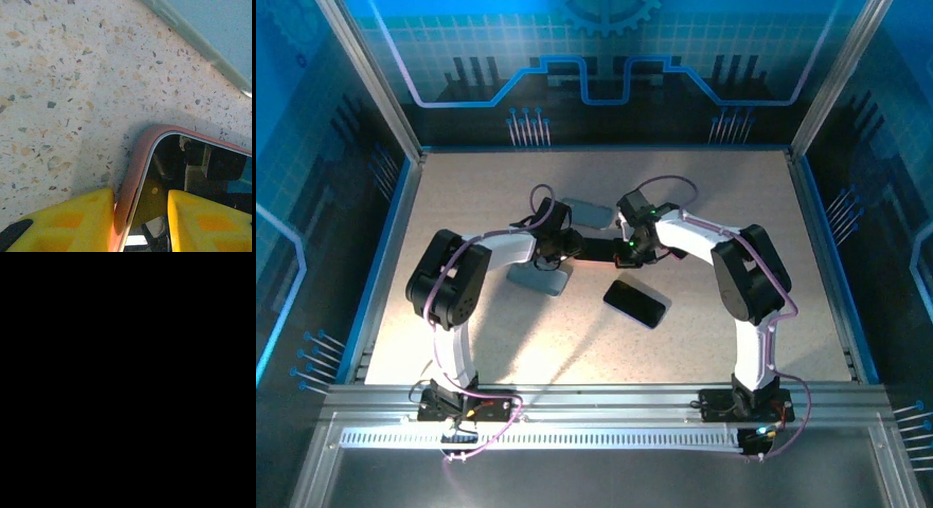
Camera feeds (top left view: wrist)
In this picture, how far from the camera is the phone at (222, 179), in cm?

11.6

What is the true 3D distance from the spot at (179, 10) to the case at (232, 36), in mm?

39

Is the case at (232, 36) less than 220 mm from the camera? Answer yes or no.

yes

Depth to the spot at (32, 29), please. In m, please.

0.074

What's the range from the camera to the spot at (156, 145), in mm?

91

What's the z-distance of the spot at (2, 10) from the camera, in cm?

7.0

